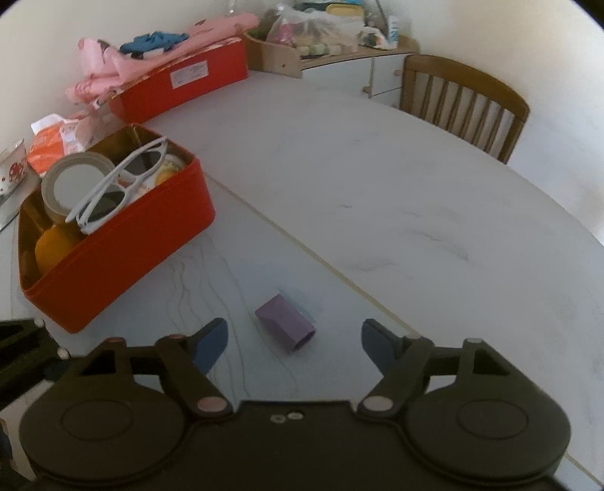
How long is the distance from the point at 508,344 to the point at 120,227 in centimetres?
29.9

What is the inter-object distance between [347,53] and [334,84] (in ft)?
0.34

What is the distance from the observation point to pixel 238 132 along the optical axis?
13.96 inches

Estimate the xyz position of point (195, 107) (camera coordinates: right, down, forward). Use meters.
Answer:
(-0.187, -0.277, 0.439)

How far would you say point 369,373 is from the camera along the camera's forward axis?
0.16 meters

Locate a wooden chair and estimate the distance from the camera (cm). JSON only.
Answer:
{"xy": [464, 105], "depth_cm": 71.7}

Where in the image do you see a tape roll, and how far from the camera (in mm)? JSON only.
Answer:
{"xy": [77, 181], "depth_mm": 184}

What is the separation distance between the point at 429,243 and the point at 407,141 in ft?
0.57

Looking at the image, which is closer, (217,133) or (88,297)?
(88,297)

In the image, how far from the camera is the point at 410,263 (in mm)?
211

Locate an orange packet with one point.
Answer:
(52, 143)

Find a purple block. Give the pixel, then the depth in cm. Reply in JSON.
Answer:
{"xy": [285, 326], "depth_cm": 17.0}

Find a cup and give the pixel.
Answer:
(13,162)

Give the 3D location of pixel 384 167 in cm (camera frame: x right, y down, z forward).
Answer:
(9.7, -10.0, 28.9)

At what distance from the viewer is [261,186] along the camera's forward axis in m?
0.28

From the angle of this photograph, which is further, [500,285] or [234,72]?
[234,72]

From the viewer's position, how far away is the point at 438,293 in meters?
0.19

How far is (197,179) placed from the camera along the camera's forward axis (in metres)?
0.21

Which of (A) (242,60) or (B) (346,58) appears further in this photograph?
(B) (346,58)

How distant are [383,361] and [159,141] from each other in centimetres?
25.0

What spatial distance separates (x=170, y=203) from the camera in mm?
198

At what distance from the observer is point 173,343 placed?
88mm
